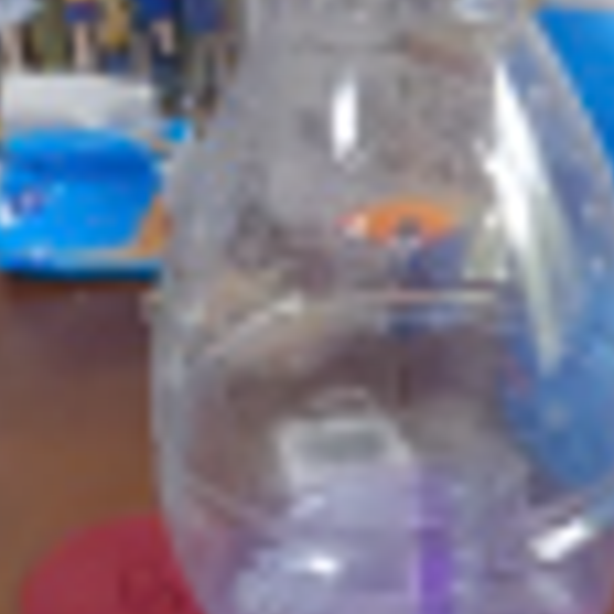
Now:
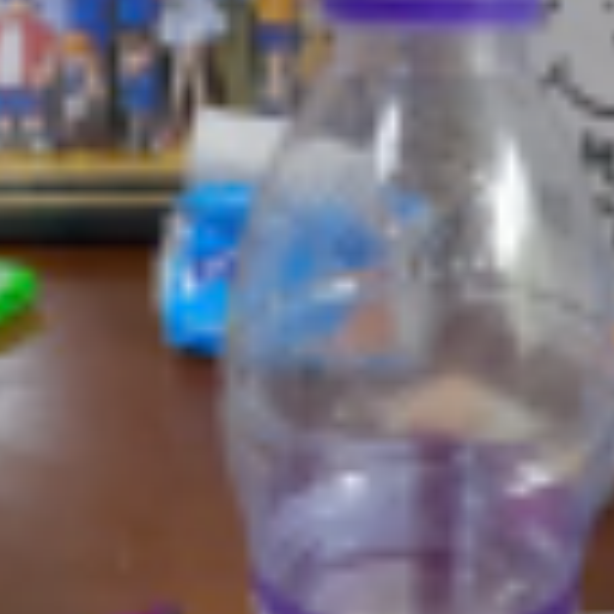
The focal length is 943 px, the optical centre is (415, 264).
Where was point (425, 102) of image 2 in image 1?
moved
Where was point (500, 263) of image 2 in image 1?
moved
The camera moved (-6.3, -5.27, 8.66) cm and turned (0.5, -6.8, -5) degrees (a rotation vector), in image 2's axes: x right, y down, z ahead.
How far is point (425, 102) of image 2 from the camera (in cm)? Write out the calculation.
Match in image 1: it moved, so can't triangulate
Estimated depth ≈ 12.4 cm
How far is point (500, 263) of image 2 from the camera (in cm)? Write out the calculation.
Match in image 1: it moved, so can't triangulate
Estimated depth ≈ 12.3 cm
